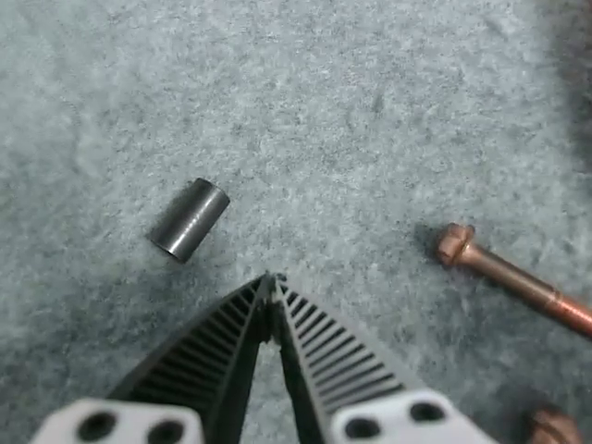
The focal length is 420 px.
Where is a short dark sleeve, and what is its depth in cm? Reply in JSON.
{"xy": [190, 219], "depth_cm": 17.3}
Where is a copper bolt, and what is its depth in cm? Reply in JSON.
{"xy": [513, 282], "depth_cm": 16.0}
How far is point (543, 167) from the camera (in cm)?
18.4
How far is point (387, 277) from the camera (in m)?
0.170
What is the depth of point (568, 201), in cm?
17.7
